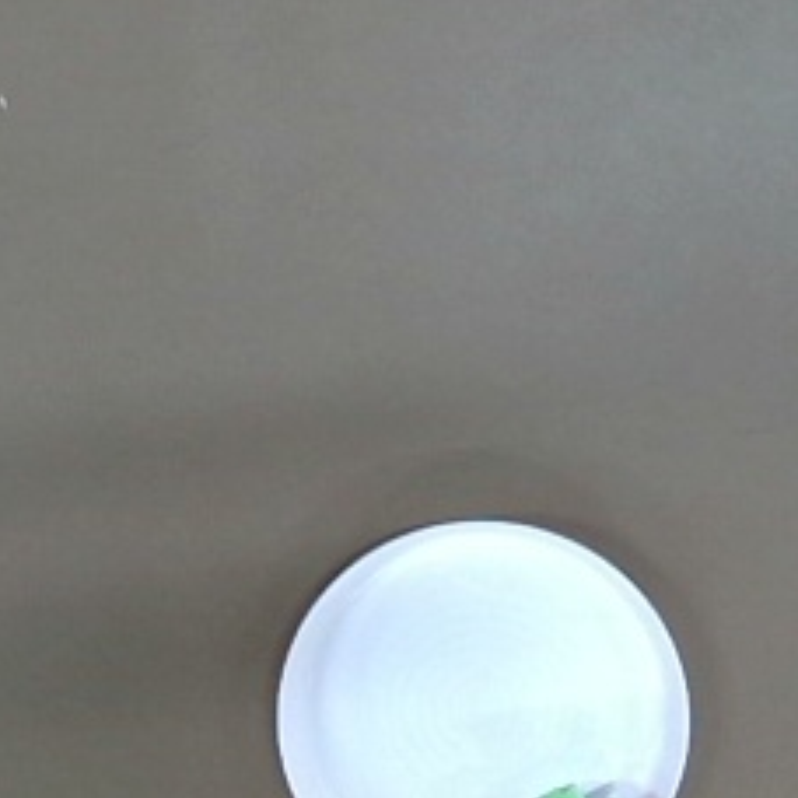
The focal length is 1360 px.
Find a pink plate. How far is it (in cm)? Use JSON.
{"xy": [432, 694], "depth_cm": 61.6}
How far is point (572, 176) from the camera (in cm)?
60.0
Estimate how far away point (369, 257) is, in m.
0.605
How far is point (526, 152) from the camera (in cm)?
60.0
